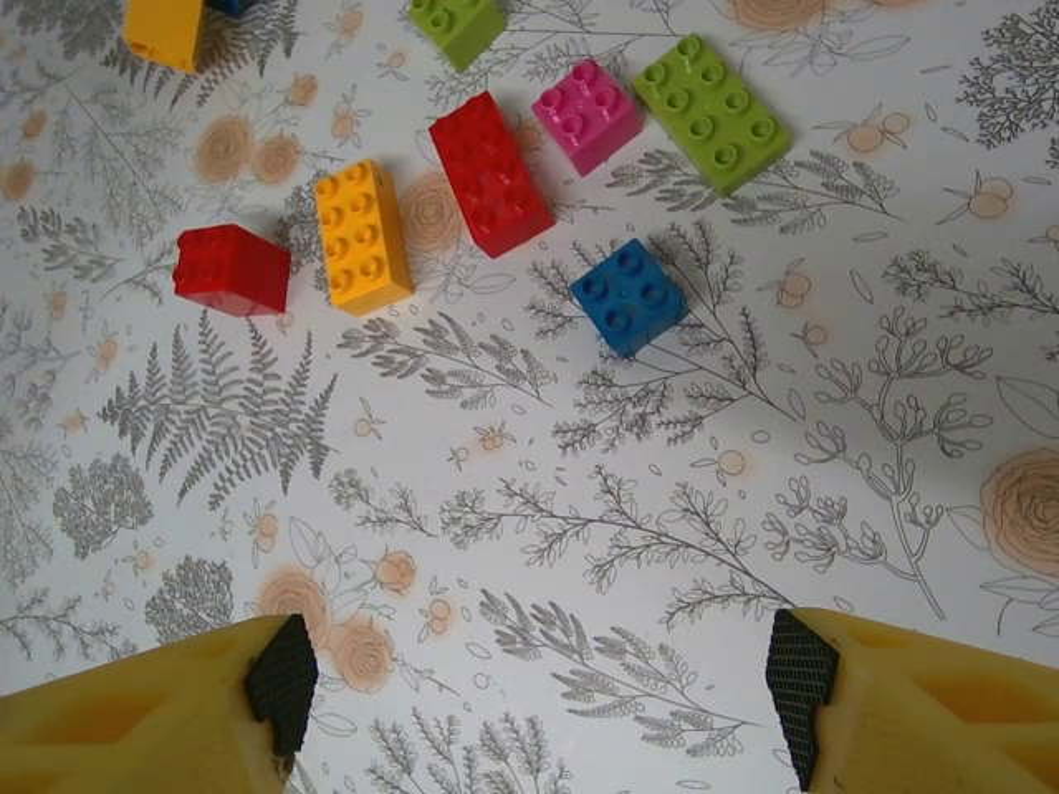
Please work out how wide the magenta brick seen at (586, 111) is. -> 3.1 cm
Please work out how wide the blue brick seen at (626, 296) is. -> 3.1 cm
Please report the distance between the lens and the small green brick seen at (700, 100). -> 25.1 cm
